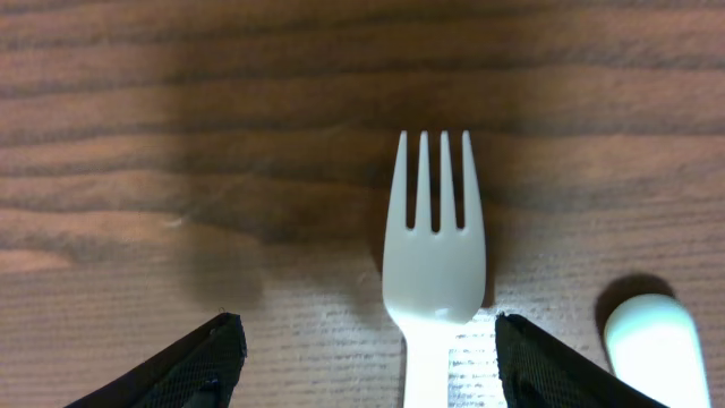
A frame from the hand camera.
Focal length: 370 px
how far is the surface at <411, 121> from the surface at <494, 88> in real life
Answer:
2.2 centimetres
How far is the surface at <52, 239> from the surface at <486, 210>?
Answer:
12.7 centimetres
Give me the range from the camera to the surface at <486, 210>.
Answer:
9.9 centimetres
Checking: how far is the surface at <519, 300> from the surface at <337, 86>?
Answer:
7.8 centimetres
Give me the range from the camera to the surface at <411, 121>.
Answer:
9.4 centimetres
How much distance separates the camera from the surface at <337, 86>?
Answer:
9.3 centimetres
